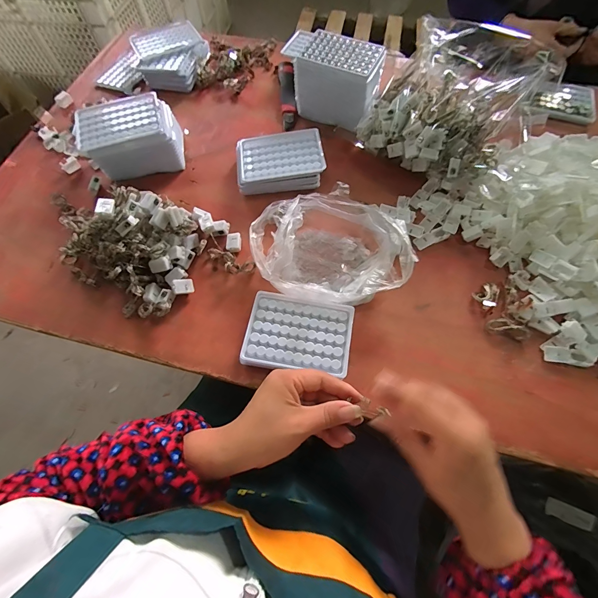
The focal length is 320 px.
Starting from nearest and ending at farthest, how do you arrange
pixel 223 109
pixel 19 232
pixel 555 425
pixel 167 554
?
1. pixel 167 554
2. pixel 555 425
3. pixel 19 232
4. pixel 223 109

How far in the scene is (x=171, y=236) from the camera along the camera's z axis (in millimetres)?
453

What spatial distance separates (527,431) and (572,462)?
54mm

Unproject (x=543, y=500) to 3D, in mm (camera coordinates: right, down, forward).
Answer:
(499, 411, 659)

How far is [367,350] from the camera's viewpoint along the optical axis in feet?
1.367

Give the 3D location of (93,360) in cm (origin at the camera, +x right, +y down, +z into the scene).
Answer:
(-60.1, 18.0, 94.5)

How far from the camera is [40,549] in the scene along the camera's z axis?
0.217 m

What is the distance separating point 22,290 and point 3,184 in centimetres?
23.2

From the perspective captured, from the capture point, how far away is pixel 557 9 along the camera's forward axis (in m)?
0.721

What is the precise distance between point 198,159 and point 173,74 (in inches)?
7.89

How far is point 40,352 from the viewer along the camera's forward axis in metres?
0.942

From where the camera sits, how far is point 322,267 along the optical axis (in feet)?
1.549

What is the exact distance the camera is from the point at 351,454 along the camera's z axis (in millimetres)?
454

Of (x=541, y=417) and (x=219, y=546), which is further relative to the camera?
(x=541, y=417)

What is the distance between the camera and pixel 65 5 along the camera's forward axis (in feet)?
2.840

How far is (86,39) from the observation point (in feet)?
3.064

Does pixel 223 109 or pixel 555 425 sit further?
pixel 223 109

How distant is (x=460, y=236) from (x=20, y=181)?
73.1 cm

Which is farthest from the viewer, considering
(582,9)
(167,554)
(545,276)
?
(582,9)

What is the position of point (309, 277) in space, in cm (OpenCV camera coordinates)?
(1.6, -3.0, 46.2)

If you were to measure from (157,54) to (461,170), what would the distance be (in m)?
0.610

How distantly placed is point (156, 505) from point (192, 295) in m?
0.254

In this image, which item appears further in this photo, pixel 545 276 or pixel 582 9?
pixel 582 9
